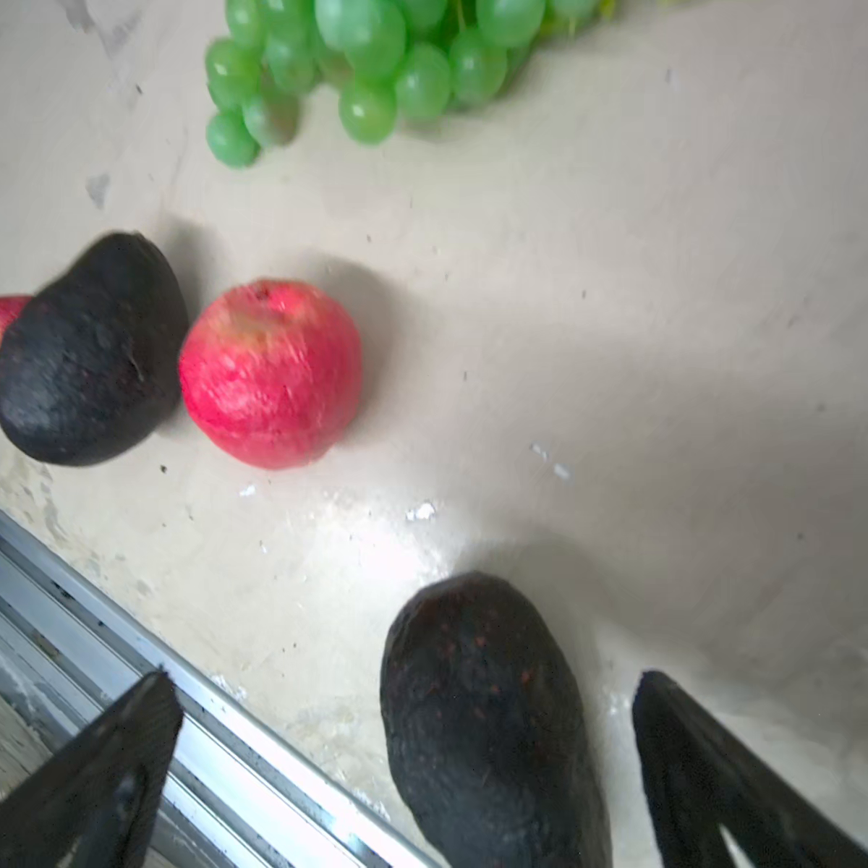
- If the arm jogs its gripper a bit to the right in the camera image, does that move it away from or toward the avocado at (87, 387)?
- Away from.
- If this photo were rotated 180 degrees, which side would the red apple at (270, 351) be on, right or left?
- Right.
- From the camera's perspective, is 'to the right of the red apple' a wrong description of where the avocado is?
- Yes.
